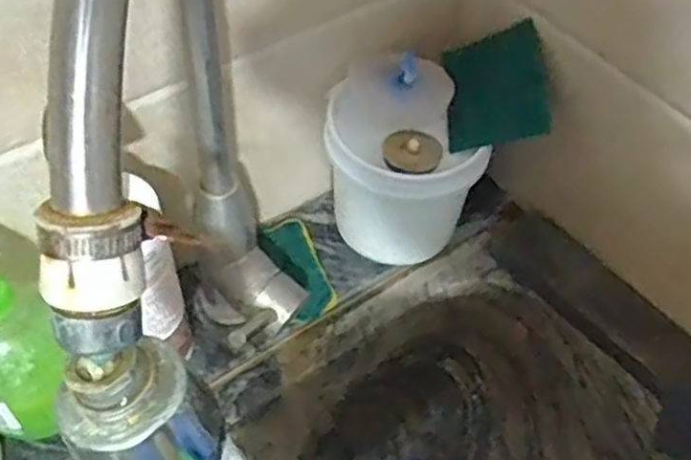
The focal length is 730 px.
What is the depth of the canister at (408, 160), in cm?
59.7
